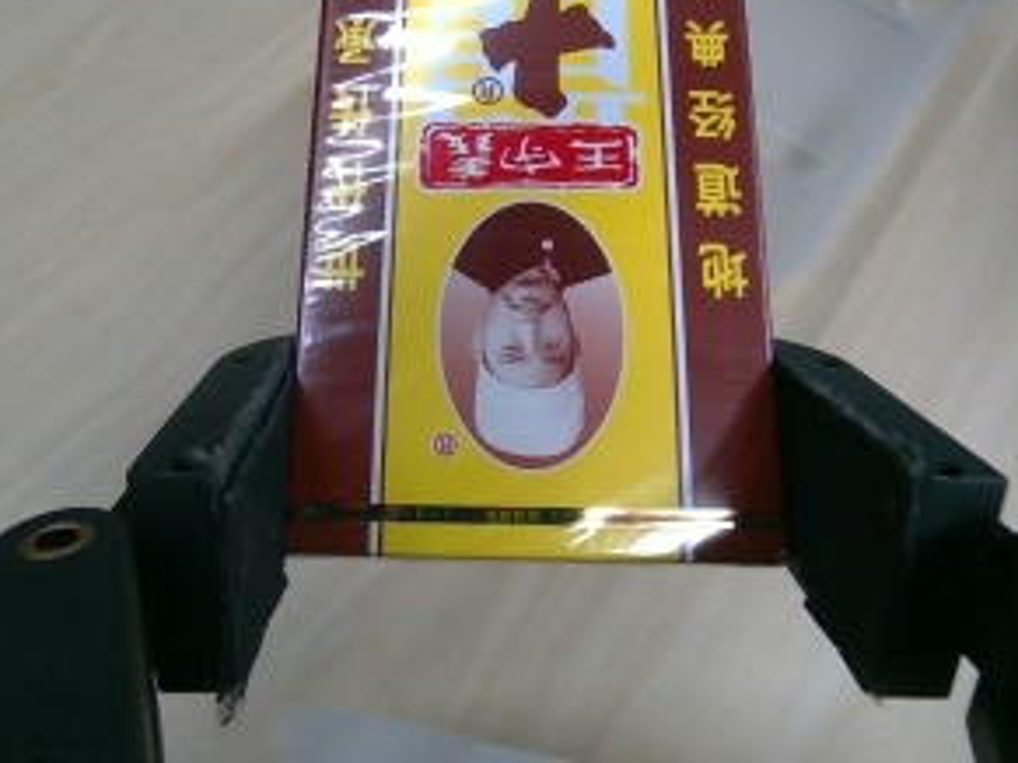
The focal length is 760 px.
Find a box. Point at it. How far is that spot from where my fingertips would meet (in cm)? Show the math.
Where the fingertips would meet: pixel (527, 386), depth ≈ 11.2 cm
Box: pixel (533, 404), depth ≈ 9.0 cm
Ahead = object depth - fingertip depth = 9.0 - 11.2 = -2.2 cm
Right of the fingertips ≈ -0.1 cm
Down from the fingertips ≈ 0.1 cm
Straight-line distance = √(ahead² + right² + down²) = √((-2.2)² + (-0.1)² + 0.1²) = 2.2 cm
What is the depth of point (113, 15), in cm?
31.9
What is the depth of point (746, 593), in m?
0.215
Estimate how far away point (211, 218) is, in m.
0.271
